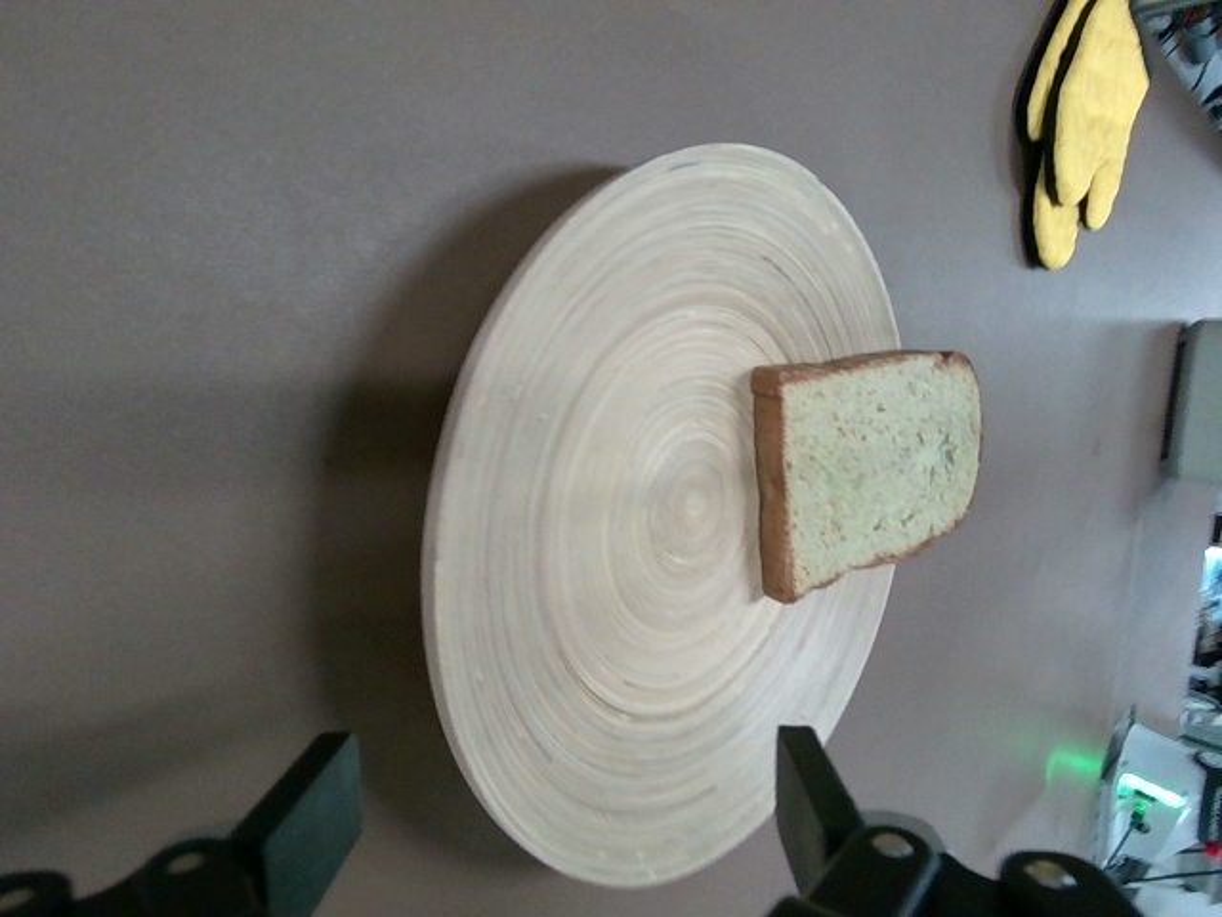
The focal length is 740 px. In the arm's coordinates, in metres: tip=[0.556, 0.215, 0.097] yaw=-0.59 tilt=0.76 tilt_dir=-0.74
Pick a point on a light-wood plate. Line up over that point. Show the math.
Light-wood plate: at (611, 554)
Going straight down, the gripper lands at: (421, 654)
Gap right in the image ≈ 0.102 m
Gap up in the image ≈ -0.001 m
Image right, in the arm's axes = (cos(yaw), sin(yaw)) = (cos(-0.59), sin(-0.59)) = (0.831, -0.556)
Image up, in the arm's axes = (-sin(yaw), cos(yaw)) = (0.556, 0.831)
Move = gap right · image right + gap up · image up = 0.102 · (0.831, -0.556) + (-0.001) · (0.556, 0.831) = (0.084, -0.058) m
Target = tip + move = (0.556, 0.215) + (0.084, -0.058) = (0.640, 0.157) m
Length of the move = √(0.084² + (-0.058)²) = 0.102 m
Lined up before moving (within 0.02 m)? 0.102 ≥ 0.02, so no
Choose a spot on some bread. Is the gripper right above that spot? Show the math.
Bread: at (867, 469)
Going straight down, the gripper lands at: (421, 654)
Gap right in the image ≈ 0.246 m
Gap up in the image ≈ 0.018 m
Image right, in the arm's axes = (cos(yaw), sin(yaw)) = (cos(-0.59), sin(-0.59)) = (0.831, -0.556)
Image up, in the arm's axes = (-sin(yaw), cos(yaw)) = (0.556, 0.831)
Move = gap right · image right + gap up · image up = 0.246 · (0.831, -0.556) + 0.018 · (0.556, 0.831) = (0.214, -0.122) m
Target = tip + move = (0.556, 0.215) + (0.214, -0.122) = (0.770, 0.093) m
Length of the move = √(0.214² + (-0.122)²) = 0.246 m
Lined up (within 0.02 m)? 0.246 ≥ 0.02, so no
